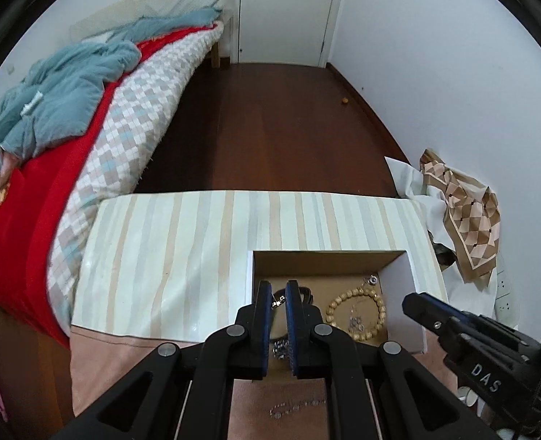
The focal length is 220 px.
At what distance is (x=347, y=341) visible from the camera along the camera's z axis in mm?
64

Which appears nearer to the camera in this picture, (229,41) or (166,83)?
(166,83)

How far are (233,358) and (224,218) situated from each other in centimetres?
25.1

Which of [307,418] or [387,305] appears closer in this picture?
[307,418]

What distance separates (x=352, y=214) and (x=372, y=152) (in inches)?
39.82

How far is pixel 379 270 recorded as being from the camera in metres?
0.266

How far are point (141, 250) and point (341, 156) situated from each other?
1059mm

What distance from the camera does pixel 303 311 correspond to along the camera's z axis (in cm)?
8.8

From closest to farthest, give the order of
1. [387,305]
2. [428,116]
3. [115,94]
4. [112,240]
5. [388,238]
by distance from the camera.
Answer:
[387,305], [112,240], [388,238], [115,94], [428,116]

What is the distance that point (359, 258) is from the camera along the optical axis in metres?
0.229

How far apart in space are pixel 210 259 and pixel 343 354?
231mm

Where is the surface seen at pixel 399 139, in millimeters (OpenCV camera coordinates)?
(735, -468, 1063)

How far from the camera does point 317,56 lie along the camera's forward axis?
1.745 m

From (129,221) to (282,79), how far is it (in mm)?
1758

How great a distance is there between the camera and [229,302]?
0.245m

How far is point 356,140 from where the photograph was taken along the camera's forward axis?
3.886ft

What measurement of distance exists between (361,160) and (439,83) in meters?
0.614

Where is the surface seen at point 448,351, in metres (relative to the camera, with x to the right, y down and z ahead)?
(0.100, 0.073, 0.077)

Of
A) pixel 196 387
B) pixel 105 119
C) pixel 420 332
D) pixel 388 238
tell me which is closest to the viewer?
pixel 196 387

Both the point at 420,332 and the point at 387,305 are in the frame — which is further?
the point at 387,305

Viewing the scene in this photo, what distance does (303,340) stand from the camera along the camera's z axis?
0.230 ft

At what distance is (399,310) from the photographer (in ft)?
0.710

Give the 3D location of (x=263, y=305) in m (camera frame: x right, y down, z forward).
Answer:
(-0.003, 0.038, 0.094)
